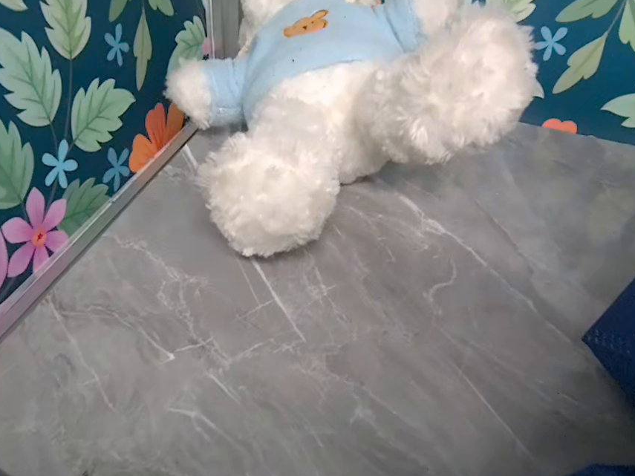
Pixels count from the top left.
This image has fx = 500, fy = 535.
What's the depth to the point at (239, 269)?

Close to 12.2 inches.

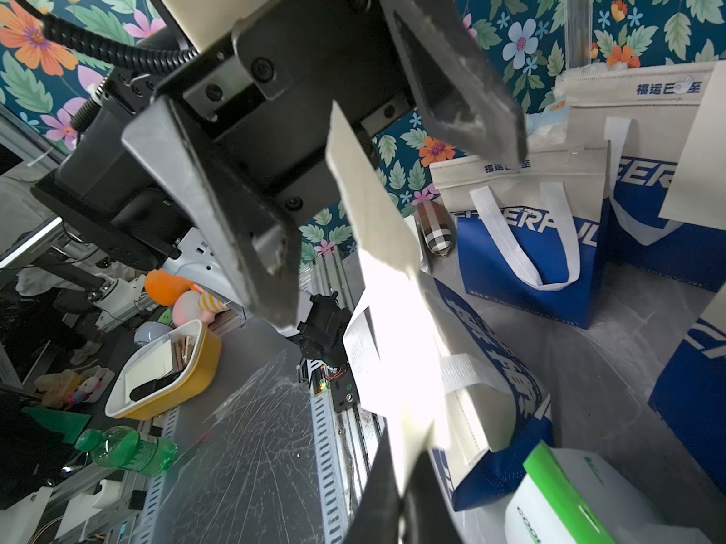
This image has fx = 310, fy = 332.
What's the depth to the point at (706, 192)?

Close to 10.5 inches.

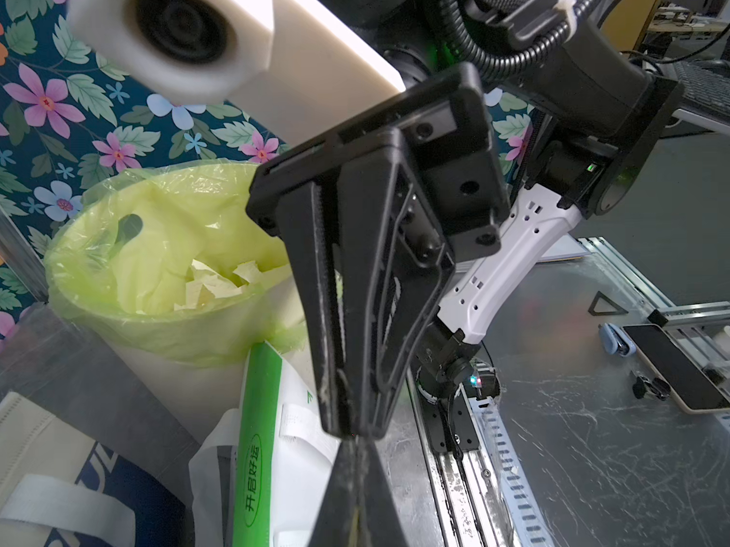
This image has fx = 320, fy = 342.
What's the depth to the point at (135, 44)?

Close to 3.2 inches.

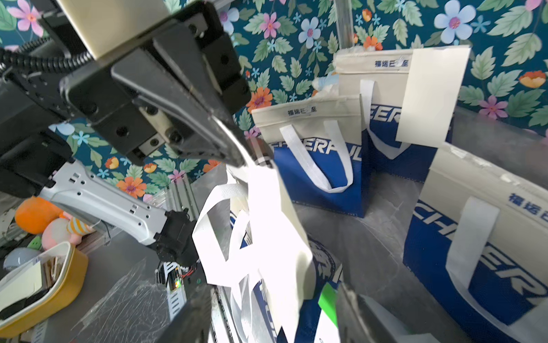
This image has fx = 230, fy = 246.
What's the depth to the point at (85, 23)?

Close to 4.3 inches.

